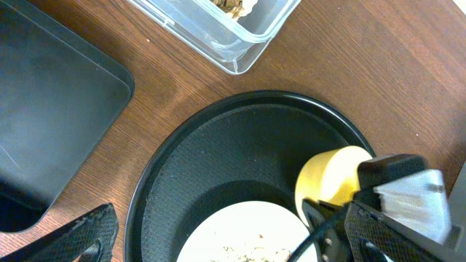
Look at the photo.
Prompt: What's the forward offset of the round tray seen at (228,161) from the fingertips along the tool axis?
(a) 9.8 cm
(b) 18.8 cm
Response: (b) 18.8 cm

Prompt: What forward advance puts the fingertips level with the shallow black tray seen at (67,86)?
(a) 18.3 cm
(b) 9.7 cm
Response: (a) 18.3 cm

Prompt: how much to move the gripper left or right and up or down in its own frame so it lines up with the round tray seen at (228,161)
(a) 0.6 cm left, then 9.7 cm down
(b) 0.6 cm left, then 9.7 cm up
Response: (a) 0.6 cm left, then 9.7 cm down

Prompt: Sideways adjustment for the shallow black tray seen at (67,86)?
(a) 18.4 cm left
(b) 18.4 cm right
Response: (a) 18.4 cm left

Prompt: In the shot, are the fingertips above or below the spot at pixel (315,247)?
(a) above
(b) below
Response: (a) above

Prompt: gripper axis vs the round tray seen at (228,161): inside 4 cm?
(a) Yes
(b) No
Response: (b) No

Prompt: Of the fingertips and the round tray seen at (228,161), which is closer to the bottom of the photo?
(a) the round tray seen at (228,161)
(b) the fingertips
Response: (b) the fingertips

